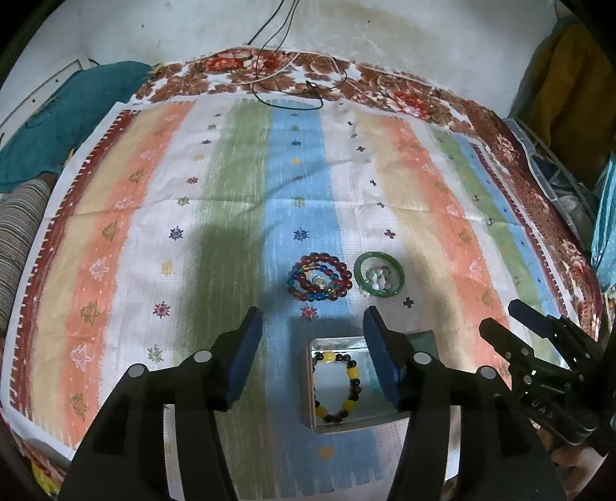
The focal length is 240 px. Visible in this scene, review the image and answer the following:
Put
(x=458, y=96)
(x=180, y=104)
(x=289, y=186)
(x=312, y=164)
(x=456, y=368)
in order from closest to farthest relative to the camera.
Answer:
1. (x=456, y=368)
2. (x=289, y=186)
3. (x=312, y=164)
4. (x=180, y=104)
5. (x=458, y=96)

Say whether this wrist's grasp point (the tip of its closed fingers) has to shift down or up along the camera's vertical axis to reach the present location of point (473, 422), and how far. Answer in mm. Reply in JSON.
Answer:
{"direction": "down", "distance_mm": 19}

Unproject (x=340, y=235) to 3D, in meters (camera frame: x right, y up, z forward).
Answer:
(0.043, 0.028, 0.349)

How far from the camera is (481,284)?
1.169 feet

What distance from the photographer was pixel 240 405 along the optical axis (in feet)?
0.680

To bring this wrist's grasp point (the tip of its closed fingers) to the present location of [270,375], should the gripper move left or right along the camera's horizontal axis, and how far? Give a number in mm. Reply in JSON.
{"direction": "left", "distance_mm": 45}

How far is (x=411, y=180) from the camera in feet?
1.503

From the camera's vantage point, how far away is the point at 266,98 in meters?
0.543

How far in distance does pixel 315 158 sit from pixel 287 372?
14.72 inches

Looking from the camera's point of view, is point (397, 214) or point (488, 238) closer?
point (397, 214)

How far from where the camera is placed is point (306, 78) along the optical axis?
627mm

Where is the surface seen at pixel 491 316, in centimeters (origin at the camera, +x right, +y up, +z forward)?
(32.1, -11.1, 32.3)

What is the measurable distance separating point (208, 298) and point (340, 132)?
1.494 ft

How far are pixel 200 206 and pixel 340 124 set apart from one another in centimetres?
39.3

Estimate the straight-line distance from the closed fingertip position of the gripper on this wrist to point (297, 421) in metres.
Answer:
0.165

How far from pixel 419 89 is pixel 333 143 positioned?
0.625 metres

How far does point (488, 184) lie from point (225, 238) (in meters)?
0.743

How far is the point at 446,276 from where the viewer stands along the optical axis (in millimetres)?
348

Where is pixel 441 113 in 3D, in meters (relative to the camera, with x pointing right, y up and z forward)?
(0.499, 0.541, 0.693)

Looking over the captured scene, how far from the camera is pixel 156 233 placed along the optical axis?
0.963ft

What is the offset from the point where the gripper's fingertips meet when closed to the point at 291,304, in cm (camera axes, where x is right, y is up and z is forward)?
(-2.5, -2.6, 15.5)

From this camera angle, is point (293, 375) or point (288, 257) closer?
point (293, 375)

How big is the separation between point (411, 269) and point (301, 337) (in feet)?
0.641

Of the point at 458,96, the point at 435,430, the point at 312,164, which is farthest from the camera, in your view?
the point at 458,96

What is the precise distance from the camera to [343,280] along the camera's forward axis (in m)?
0.314

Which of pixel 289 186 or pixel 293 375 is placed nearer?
pixel 293 375

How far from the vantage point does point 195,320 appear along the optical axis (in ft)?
0.808
